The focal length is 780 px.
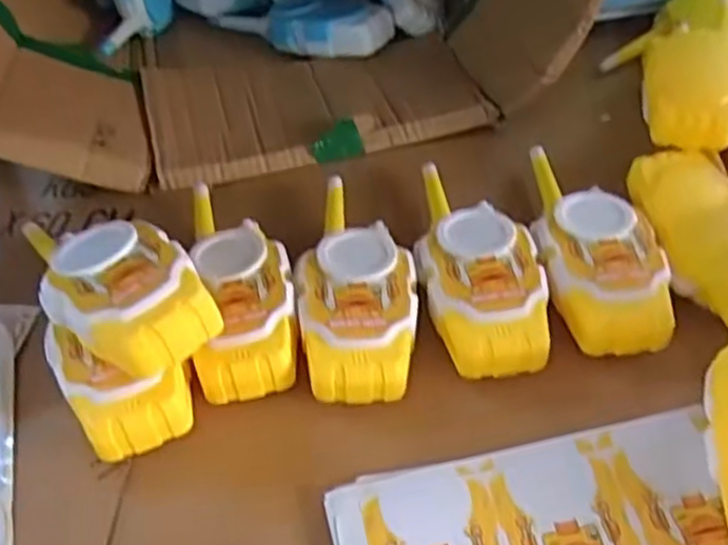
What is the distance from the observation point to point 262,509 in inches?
14.71

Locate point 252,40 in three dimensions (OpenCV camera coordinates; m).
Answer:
(-0.097, -0.202, 0.675)

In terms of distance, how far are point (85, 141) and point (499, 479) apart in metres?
0.354

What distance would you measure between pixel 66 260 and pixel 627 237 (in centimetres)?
30.4

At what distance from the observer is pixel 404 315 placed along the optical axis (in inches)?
15.99

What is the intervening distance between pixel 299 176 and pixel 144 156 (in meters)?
0.109

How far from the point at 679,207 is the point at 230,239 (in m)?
0.263

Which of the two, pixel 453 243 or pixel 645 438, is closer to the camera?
pixel 645 438

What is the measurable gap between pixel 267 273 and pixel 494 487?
167 millimetres

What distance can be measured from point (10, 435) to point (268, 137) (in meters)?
0.267

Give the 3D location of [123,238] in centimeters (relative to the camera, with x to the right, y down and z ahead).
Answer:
(-12.4, -1.8, 40.2)

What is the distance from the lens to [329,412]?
1.324 ft

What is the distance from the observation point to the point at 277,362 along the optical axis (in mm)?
396

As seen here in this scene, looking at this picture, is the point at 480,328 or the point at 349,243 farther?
the point at 349,243

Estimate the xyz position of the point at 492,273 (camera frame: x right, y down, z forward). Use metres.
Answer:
(0.070, 0.000, 0.424)

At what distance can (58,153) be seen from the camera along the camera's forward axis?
20.28 inches

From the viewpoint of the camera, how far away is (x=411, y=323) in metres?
0.406

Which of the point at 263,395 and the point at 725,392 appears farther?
the point at 263,395

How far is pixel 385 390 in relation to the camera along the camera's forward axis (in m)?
0.395

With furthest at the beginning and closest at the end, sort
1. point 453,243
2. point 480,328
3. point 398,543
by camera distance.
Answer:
1. point 453,243
2. point 480,328
3. point 398,543

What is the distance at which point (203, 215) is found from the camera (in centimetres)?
50.2

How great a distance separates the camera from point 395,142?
0.558m

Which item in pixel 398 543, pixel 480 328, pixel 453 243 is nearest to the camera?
pixel 398 543
